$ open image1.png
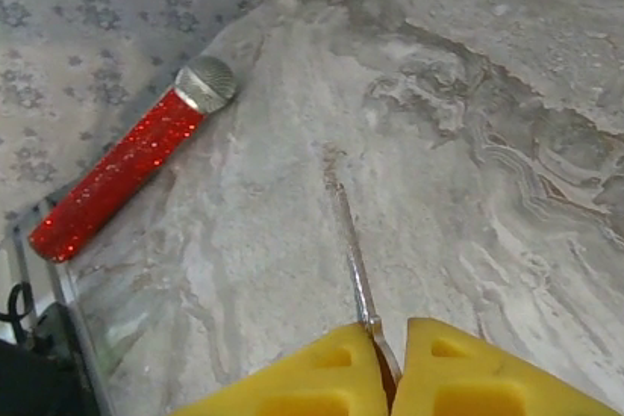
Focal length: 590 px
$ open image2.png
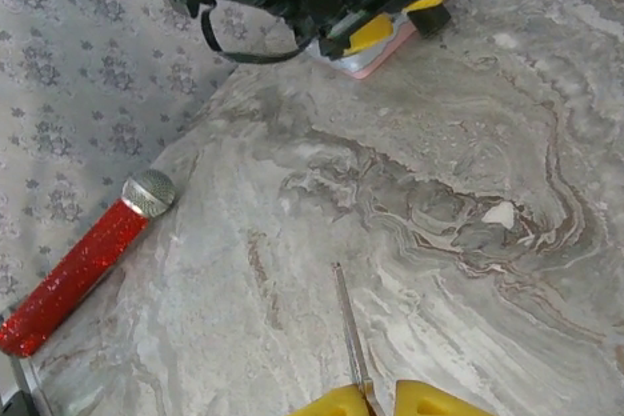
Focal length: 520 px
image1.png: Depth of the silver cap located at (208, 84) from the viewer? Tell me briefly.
Around 20.3 inches.
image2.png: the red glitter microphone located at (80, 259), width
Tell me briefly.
Around 1.6 inches across.
